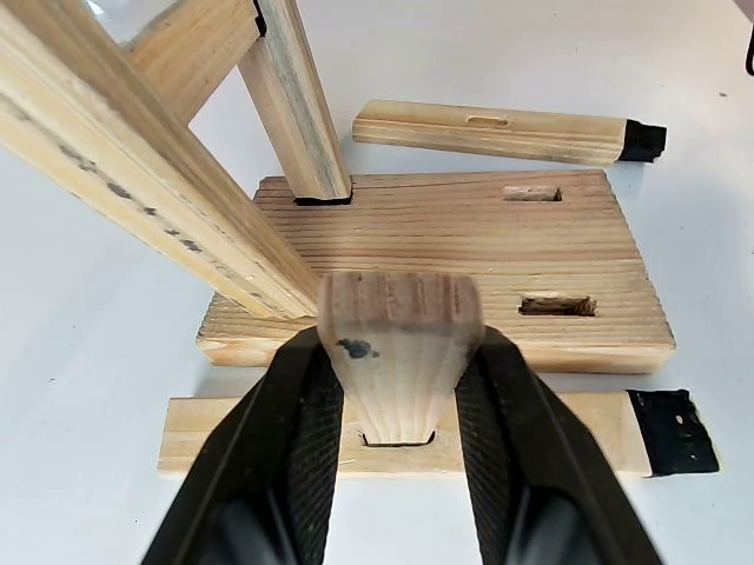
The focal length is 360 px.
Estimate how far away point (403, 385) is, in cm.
8.6
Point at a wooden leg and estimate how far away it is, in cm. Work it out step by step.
Pixel: (278, 71)
Edge pixels: (260, 112), (323, 93)
Apparent size = √((323 − 260)² + (112 − 93)²) = 66 px
True size ≈ 3.3 cm
Distance from the camera = focal length × true size / apparent size = 360 × 3.3 / 66 = 18.0 cm
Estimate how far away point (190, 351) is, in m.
0.19
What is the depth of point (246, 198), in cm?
11.9
